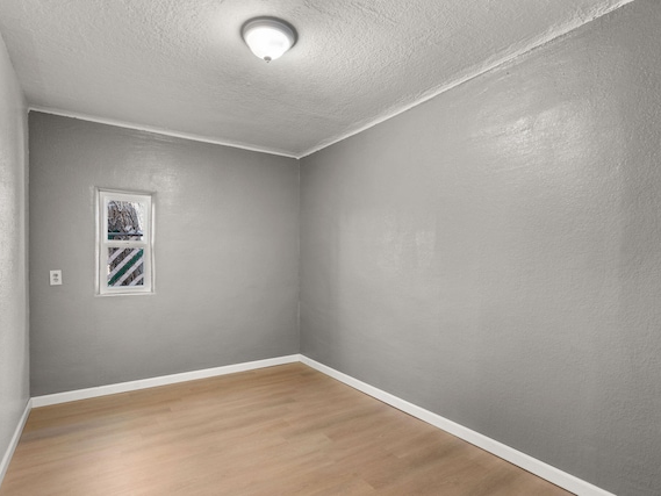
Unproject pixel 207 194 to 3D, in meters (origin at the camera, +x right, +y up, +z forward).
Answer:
(-1.35, 0.58, 4.05)

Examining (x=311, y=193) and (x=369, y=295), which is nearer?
(x=369, y=295)

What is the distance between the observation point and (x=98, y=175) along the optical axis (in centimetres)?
346

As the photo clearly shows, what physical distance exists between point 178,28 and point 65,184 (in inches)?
81.1

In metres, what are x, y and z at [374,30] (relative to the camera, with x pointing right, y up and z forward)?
(0.25, 1.26, 2.18)

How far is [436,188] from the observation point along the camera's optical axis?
9.65 feet

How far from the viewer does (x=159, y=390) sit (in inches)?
142

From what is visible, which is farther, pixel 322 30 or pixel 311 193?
pixel 311 193

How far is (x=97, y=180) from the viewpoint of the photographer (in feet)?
11.3

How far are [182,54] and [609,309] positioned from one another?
2.88 metres

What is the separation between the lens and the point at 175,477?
2200 mm

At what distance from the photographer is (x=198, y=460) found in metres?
2.39

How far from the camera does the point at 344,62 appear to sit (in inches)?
99.5

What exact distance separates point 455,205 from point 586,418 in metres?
1.51

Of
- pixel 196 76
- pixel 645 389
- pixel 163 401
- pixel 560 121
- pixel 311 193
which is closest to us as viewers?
pixel 645 389

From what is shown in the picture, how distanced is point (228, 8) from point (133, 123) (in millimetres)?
2138

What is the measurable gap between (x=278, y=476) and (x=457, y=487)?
1.04 metres

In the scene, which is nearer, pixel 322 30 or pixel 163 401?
pixel 322 30

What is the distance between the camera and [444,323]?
9.39ft

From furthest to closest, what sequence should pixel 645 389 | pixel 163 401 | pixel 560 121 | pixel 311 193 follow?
pixel 311 193, pixel 163 401, pixel 560 121, pixel 645 389

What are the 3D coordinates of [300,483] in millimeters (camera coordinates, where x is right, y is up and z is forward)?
(-177, -1375, 2175)

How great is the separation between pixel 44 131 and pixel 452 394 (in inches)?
159

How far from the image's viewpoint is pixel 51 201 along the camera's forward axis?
3249mm
